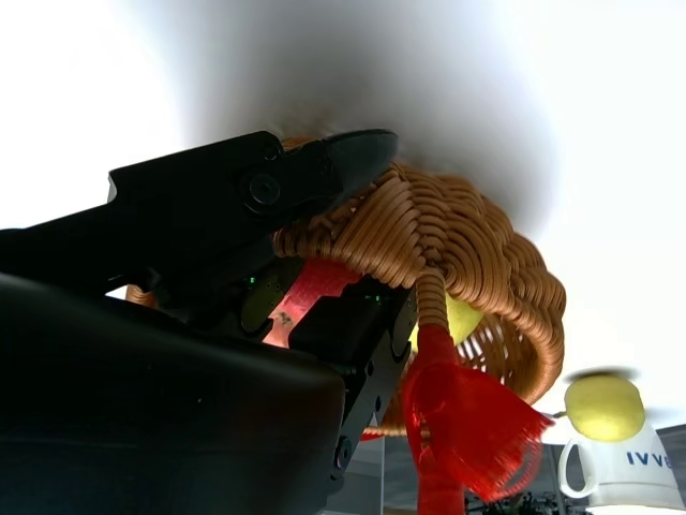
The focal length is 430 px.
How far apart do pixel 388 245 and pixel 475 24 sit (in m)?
0.09

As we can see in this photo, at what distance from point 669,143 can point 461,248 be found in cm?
11.5

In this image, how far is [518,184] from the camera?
0.21m

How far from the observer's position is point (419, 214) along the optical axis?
0.476 ft

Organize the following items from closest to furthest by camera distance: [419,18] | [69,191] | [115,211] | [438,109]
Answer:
[115,211] → [419,18] → [438,109] → [69,191]

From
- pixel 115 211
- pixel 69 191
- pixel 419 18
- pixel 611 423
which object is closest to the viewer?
pixel 115 211

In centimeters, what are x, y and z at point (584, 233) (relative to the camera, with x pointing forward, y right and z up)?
(23.3, 13.3, 1.5)

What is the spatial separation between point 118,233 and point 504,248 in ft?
0.45

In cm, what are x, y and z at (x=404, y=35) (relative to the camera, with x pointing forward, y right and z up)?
(15.3, 2.1, 8.2)

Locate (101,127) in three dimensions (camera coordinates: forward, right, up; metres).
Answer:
(0.196, -0.115, 0.063)

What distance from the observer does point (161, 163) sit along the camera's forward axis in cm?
7.9

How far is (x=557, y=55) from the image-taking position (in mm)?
154

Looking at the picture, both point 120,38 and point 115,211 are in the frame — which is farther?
point 120,38

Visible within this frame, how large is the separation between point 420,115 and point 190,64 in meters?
0.10

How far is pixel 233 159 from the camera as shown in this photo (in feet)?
0.28

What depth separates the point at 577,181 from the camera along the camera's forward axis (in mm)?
203

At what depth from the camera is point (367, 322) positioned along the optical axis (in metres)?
0.12

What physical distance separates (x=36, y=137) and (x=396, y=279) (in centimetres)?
19.2

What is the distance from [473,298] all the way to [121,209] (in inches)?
4.68

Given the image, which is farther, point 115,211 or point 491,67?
point 491,67

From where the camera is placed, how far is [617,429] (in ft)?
1.17

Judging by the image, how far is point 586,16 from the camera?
0.14m
